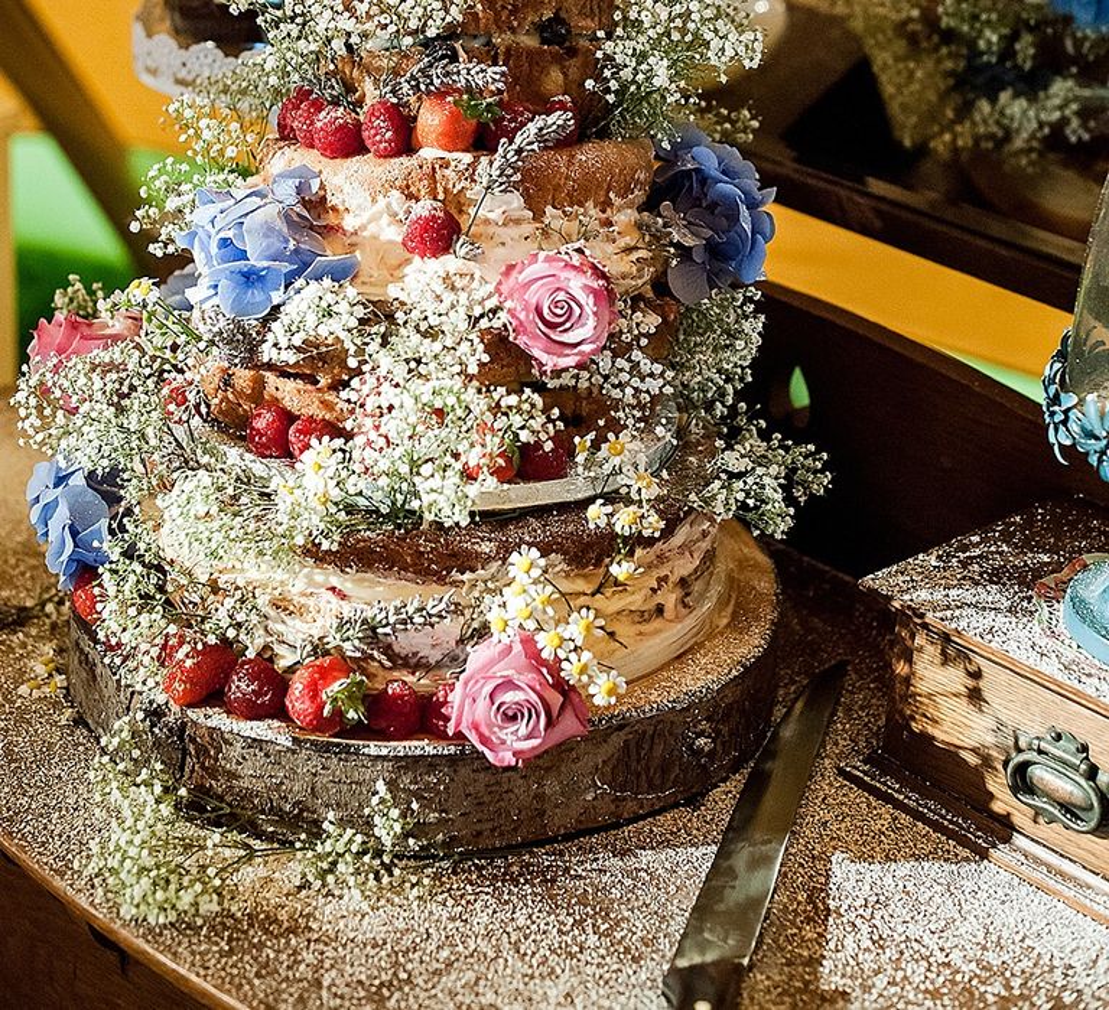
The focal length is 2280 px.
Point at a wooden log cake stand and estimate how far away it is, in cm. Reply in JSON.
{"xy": [468, 788], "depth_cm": 101.5}
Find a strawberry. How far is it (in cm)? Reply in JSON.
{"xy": [325, 696], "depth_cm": 100.5}
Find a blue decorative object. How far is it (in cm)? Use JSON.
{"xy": [711, 215], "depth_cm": 105.2}
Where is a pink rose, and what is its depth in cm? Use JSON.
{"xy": [514, 703], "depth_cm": 98.0}
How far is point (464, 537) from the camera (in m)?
1.012
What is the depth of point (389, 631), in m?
1.010
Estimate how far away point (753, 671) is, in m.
1.087
